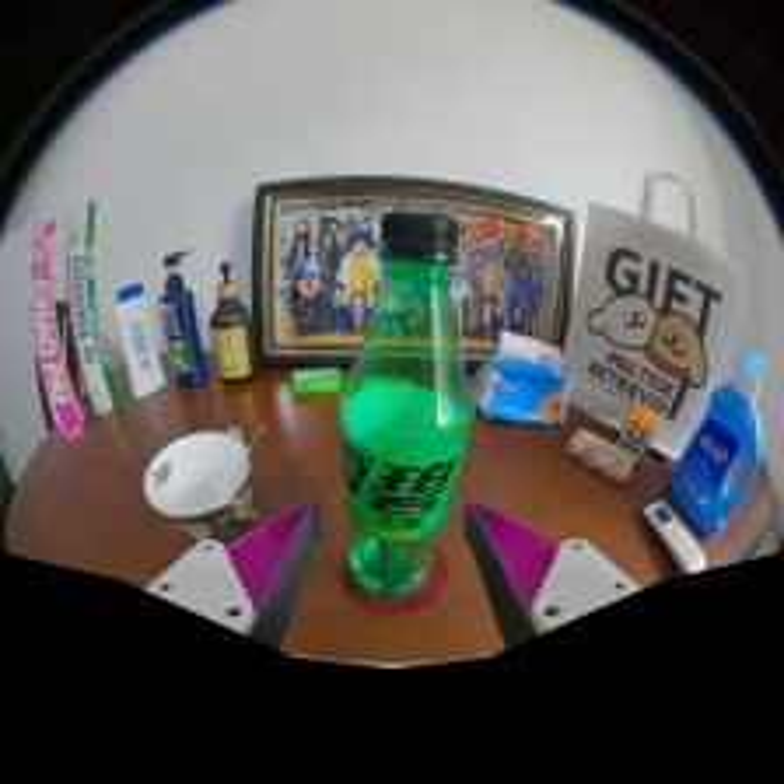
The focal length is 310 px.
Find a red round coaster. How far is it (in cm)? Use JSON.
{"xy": [435, 582], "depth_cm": 21.4}
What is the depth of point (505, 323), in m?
0.549
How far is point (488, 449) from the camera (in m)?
0.374
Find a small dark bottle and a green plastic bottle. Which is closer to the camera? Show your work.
Small dark bottle: pixel (232, 327), depth ~ 44.4 cm
Green plastic bottle: pixel (407, 397), depth ~ 11.7 cm
Depths: 11.7 < 44.4
Closer: green plastic bottle
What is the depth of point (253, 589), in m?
0.074
